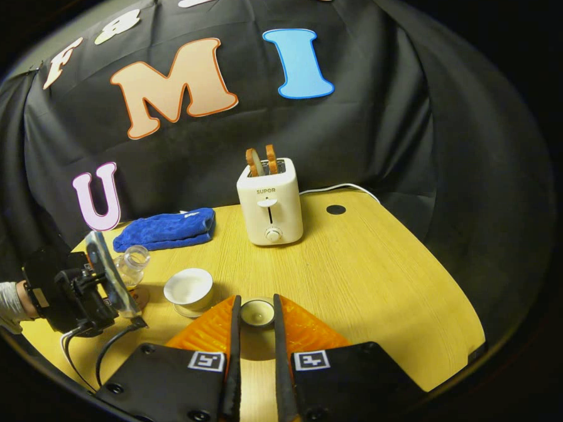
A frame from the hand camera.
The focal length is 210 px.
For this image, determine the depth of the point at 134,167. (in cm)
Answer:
59.2
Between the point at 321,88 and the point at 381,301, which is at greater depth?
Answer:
point at 321,88
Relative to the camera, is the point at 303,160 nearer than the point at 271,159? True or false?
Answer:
False
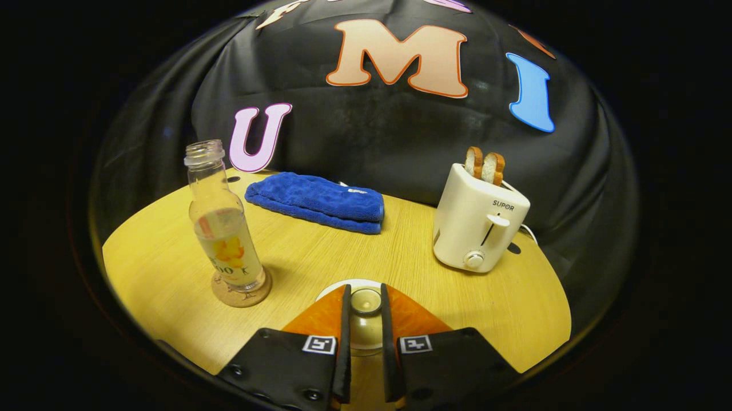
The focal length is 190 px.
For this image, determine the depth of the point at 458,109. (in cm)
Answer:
37.7
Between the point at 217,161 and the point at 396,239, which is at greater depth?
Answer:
point at 396,239
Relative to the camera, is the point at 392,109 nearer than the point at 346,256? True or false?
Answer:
False
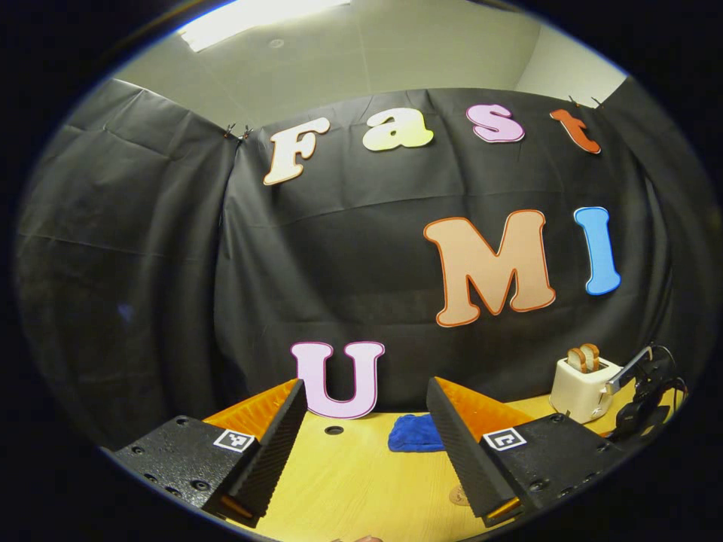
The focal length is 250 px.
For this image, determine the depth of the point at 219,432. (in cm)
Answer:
6.1
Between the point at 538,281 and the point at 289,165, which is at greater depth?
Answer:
point at 289,165
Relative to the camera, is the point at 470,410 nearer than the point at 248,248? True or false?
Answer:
True
